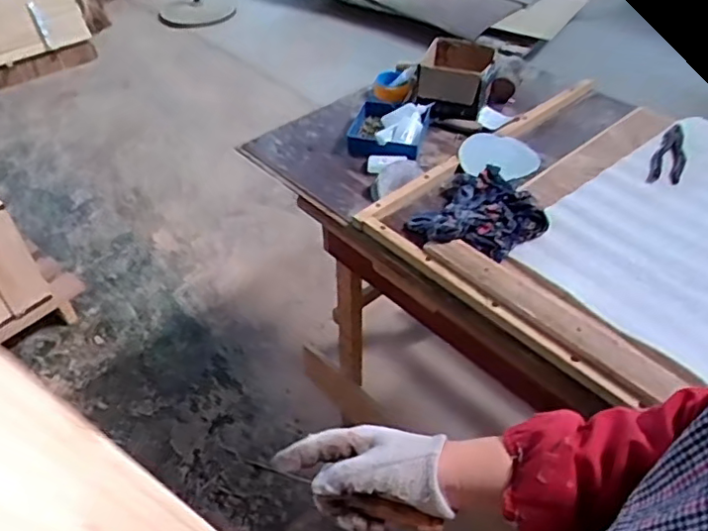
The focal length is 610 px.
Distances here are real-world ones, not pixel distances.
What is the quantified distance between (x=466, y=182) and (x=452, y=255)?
0.186 metres

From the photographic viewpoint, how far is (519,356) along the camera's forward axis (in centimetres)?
87.0

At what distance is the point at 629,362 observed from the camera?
30.36 inches

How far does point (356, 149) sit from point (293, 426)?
2.681 feet

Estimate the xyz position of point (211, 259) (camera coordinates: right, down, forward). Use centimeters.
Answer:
(-50.0, -2.3, 212.7)

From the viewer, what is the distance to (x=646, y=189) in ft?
3.339

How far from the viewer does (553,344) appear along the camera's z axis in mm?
812

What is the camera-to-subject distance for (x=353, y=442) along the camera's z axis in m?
0.506

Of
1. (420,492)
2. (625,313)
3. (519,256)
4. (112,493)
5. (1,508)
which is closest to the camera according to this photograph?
(1,508)

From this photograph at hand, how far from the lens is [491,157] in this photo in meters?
1.107

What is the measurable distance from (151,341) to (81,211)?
2.320 ft

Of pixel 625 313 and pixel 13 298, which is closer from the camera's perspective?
pixel 625 313

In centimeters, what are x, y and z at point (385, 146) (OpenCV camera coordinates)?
(5.9, -22.2, 113.0)

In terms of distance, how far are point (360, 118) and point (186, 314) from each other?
970 mm

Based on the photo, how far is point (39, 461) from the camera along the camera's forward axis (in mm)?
223

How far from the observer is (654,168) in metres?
1.056

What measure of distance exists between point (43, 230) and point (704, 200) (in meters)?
2.067

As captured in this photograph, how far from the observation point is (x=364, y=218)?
101.0 centimetres

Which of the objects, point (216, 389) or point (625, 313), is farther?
point (216, 389)

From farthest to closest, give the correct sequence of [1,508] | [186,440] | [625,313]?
[186,440], [625,313], [1,508]

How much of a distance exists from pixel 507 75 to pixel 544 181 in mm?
311

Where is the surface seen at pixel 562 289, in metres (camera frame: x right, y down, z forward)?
(0.297, 0.034, 0.861)
